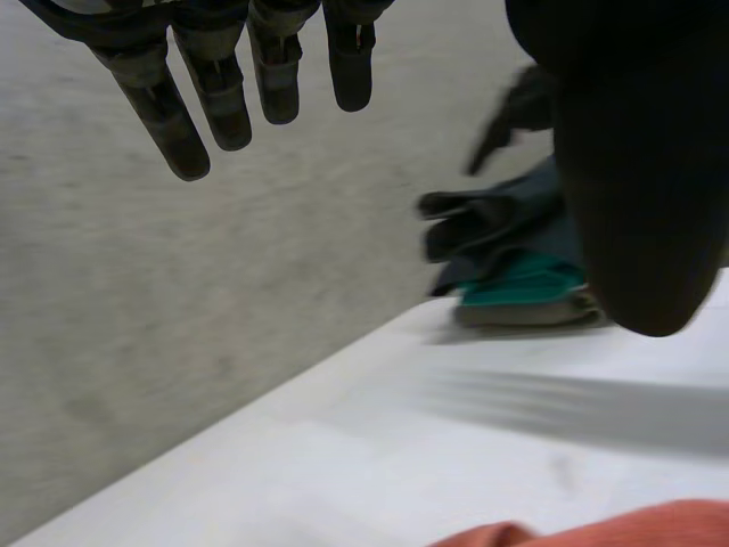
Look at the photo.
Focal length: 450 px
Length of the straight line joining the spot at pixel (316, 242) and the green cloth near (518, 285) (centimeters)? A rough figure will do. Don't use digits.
Thirty-nine centimetres

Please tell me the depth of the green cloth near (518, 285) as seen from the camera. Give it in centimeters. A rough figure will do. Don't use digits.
Fifty-three centimetres

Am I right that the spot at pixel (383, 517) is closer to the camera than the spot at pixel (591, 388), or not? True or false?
True

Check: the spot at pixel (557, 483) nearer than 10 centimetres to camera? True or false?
False

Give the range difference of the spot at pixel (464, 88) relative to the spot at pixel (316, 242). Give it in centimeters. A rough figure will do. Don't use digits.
Thirty-one centimetres

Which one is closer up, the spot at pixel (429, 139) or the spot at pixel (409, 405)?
The spot at pixel (409, 405)

